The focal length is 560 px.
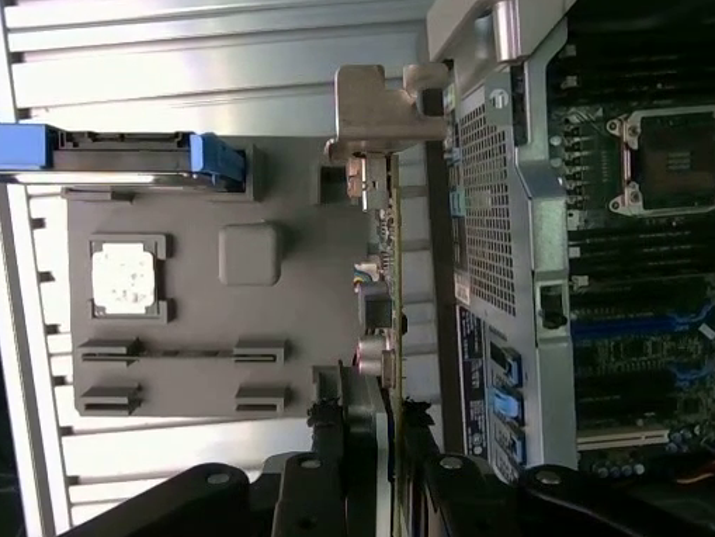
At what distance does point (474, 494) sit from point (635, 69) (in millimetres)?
382

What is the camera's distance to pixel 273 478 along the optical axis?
0.370ft

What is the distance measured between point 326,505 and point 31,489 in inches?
16.91

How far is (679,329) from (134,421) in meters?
0.412

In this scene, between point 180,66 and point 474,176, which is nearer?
point 474,176

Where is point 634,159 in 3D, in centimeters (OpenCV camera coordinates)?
(19.6, -7.7, 39.5)

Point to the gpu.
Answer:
[381, 324]

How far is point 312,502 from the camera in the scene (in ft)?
0.309

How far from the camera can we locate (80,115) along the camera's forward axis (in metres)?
0.393

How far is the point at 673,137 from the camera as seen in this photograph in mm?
395

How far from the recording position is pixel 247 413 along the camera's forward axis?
39.4 centimetres

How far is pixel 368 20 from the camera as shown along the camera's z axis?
39.4 centimetres

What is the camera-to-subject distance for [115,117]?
39.4cm

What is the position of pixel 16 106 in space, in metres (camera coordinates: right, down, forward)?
(-0.250, -0.119, 0.391)

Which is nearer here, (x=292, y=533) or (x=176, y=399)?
(x=292, y=533)

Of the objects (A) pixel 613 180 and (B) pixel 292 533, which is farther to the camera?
(A) pixel 613 180

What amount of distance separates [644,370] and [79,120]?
0.454 meters

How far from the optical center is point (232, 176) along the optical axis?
31.8cm
